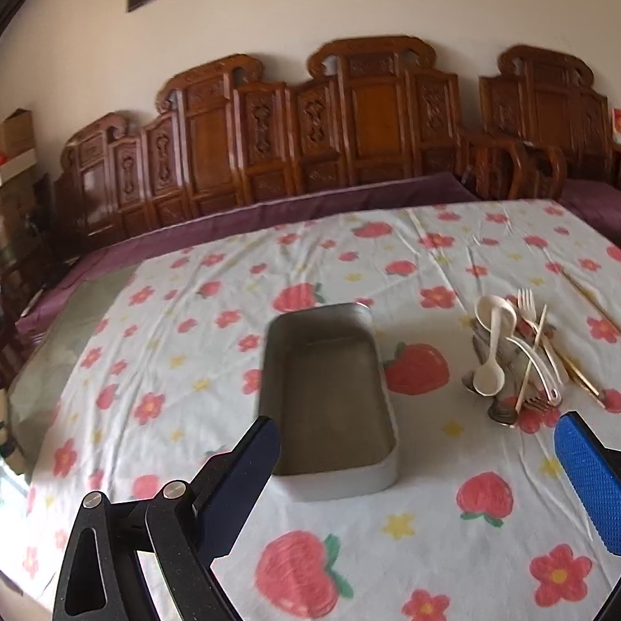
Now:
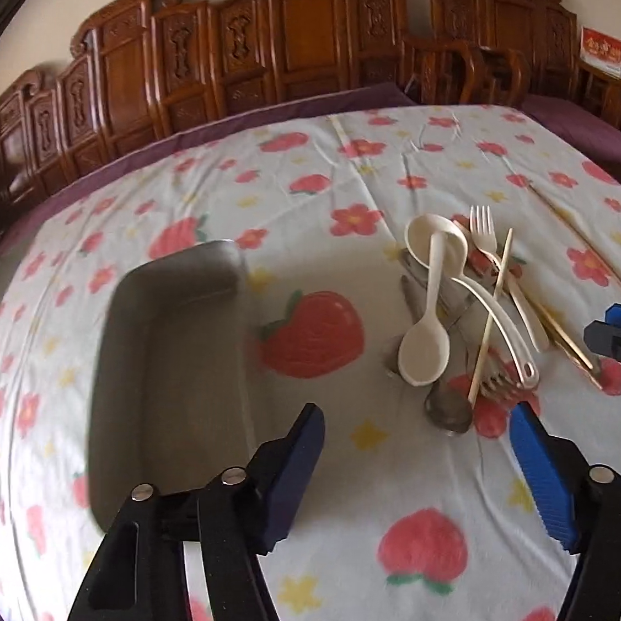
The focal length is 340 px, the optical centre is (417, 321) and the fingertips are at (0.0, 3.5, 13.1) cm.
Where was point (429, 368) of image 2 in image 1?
[492, 388]
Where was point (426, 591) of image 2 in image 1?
[486, 524]
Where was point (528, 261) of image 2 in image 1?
[558, 327]
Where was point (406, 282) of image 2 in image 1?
[475, 340]
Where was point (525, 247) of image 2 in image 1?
[556, 317]
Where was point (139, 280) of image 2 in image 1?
[286, 324]
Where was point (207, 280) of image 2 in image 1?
[336, 329]
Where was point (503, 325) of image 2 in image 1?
[539, 367]
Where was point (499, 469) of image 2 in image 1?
[534, 451]
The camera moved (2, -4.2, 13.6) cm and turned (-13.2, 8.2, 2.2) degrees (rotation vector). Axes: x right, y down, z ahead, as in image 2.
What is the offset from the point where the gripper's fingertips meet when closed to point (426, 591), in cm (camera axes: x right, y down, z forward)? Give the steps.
In image 1: (486, 524)
Lens distortion: too large to triangulate
Depth ≈ 14.4 cm
Right of the camera ≈ 0.5 cm
Down from the camera ≈ 14.9 cm
From the fingertips = (right, down, depth) − fingertips = (0.5, 14.9, 14.4) − (0.0, 3.5, 13.1) = (0.5, 11.4, 1.3) cm
Between the fingers? no
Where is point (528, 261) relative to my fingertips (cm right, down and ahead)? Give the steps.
In image 1: (558, 327)
Lens distortion: too large to triangulate
Depth ≈ 30.6 cm
Right of the camera ≈ 10.5 cm
Down from the camera ≈ -5.8 cm
From the fingertips = (right, down, depth) − fingertips = (10.5, -5.8, 30.6) − (0.0, 3.5, 13.1) = (10.5, -9.3, 17.5) cm
Between the fingers? no
